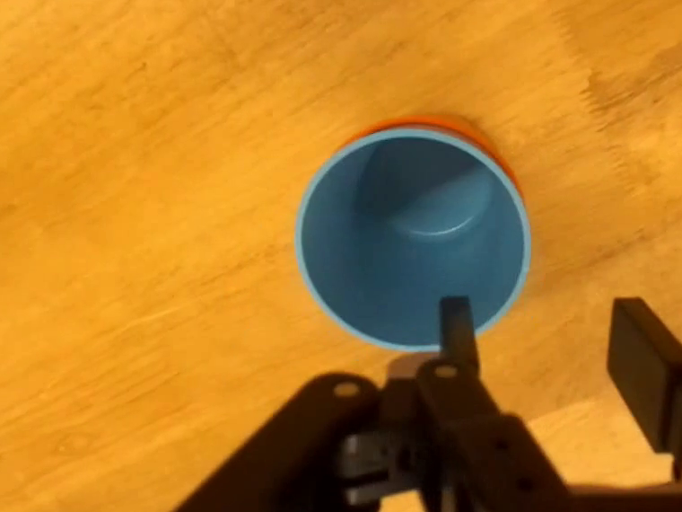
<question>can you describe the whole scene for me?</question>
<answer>a blue cup is seen from above over a light wooden surface, with a bit of something orange showing behind its rim. dark gripper parts come in from the bottom and right, and one finger overlaps the cup's near edge. the cup looks empty.</answer>
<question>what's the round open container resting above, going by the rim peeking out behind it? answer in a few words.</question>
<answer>something orange</answer>
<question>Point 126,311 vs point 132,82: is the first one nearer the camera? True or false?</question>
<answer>False.</answer>
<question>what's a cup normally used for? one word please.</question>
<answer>drinking</answer>
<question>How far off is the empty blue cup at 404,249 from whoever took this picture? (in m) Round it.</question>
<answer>0.29 m.</answer>
